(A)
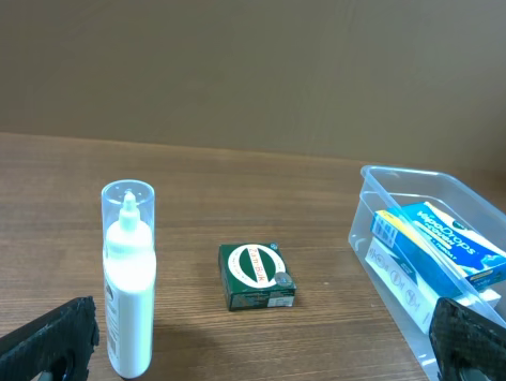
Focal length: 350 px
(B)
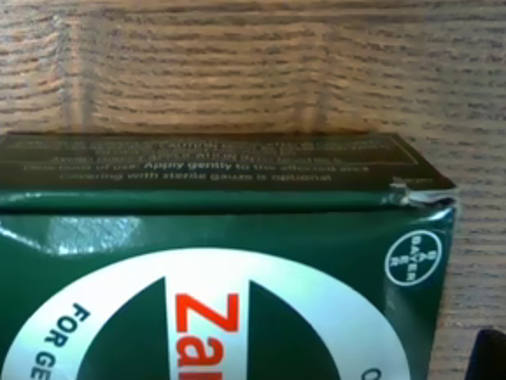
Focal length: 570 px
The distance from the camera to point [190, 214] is 67 mm.
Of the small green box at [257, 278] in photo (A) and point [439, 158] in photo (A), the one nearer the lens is the small green box at [257, 278] in photo (A).
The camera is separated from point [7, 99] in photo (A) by 529 mm.
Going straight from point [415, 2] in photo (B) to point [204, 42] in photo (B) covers 33 mm.
